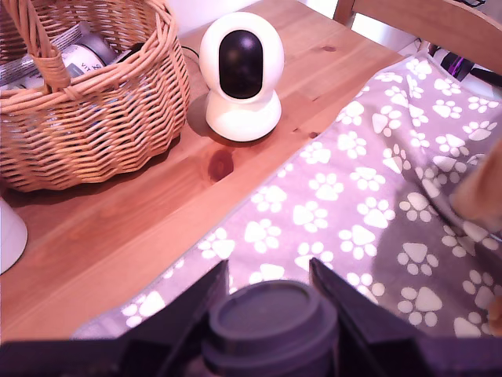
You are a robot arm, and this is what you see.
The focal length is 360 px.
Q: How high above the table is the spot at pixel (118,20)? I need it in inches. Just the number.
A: 3.4
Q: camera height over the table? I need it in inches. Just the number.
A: 10.6
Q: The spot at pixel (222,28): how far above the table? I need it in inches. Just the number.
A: 4.5
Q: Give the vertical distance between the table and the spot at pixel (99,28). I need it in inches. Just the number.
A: 3.0
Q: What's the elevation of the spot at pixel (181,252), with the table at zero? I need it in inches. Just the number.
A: 0.0
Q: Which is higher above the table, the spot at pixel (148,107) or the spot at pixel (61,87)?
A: spot at pixel (61,87)
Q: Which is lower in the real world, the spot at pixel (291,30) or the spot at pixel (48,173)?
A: spot at pixel (291,30)
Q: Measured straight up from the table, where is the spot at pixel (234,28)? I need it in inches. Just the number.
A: 4.5
